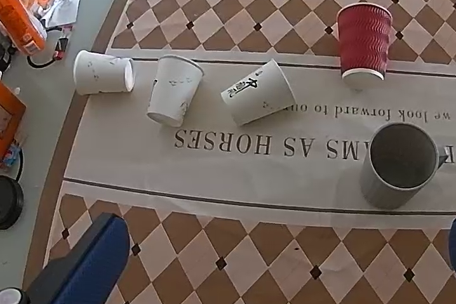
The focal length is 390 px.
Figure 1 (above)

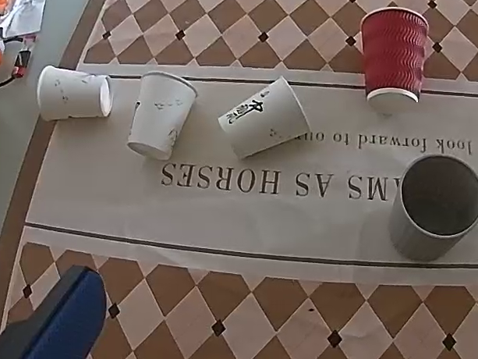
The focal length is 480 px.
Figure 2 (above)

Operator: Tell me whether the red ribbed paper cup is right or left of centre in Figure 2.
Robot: right
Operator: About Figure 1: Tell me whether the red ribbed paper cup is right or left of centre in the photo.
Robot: right
